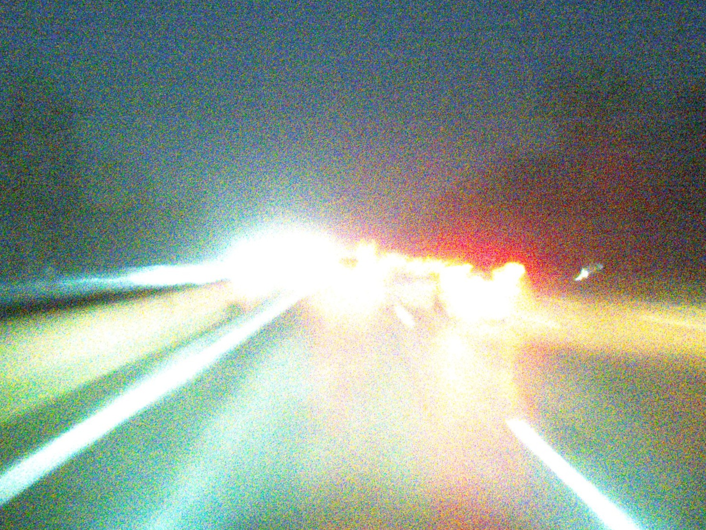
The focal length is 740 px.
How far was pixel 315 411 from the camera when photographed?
7727 mm

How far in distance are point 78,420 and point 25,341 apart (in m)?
1.51

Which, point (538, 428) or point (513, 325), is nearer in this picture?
point (538, 428)

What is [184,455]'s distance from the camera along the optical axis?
5.84 metres

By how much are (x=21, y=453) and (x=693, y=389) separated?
24.6ft

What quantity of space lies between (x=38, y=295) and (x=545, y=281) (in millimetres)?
11392

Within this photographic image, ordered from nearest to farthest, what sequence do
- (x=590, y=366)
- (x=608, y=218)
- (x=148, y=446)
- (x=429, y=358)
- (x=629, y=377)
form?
(x=148, y=446)
(x=629, y=377)
(x=590, y=366)
(x=429, y=358)
(x=608, y=218)

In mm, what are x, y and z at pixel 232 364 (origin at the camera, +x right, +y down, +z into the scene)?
(-1742, 1382, 10849)

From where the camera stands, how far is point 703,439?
655 centimetres

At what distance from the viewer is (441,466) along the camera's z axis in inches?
225

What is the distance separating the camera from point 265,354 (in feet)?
40.8

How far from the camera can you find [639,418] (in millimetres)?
7229

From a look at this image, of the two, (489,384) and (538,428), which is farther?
(489,384)

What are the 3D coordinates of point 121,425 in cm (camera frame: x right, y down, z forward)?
(-218, 144, 707)

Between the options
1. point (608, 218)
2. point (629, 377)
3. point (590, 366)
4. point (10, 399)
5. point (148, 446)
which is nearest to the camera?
point (148, 446)

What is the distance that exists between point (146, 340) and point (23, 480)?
7.02 meters

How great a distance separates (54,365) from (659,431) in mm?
6509

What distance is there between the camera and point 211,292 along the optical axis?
19.0 meters

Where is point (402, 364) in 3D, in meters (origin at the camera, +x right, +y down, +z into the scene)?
(0.74, 1.41, 11.18)

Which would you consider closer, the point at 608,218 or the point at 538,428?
the point at 538,428

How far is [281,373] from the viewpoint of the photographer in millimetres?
10077

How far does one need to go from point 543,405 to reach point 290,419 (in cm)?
272

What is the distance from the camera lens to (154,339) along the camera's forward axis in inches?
502
